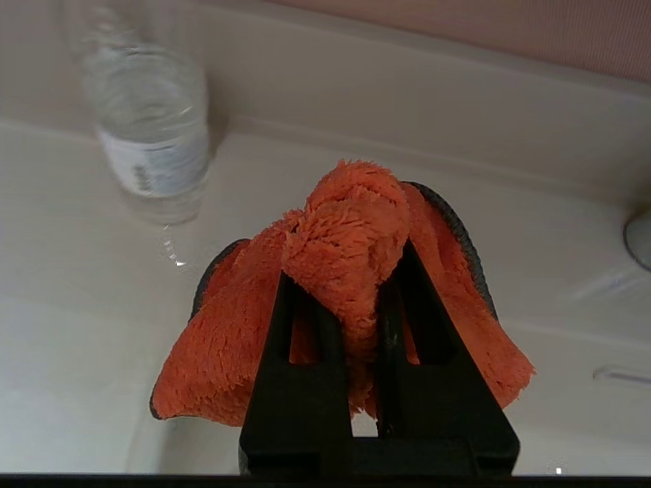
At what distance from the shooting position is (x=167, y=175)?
11.57 inches

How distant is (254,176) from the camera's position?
0.316 m

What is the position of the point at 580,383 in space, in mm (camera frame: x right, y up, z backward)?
(196, -108, -344)

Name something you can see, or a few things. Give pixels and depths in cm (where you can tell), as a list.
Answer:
- towel [342,244]: 8.9 cm
- clear plastic bottle [152,129]

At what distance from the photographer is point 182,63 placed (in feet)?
0.819

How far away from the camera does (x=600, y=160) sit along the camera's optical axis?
33.1 centimetres

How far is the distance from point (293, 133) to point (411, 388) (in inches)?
11.10

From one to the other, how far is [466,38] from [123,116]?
0.705ft

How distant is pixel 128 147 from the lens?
268 mm

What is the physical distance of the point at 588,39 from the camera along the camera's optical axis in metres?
0.278

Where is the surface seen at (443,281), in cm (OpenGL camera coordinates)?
(3.4, -1.1, -12.8)

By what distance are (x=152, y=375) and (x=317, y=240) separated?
0.796ft

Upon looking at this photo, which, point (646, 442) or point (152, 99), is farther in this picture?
point (646, 442)

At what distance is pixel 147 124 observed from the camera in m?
0.258

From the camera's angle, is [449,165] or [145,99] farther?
[449,165]

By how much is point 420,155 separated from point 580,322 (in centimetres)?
16.1

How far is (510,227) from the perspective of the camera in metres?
0.319
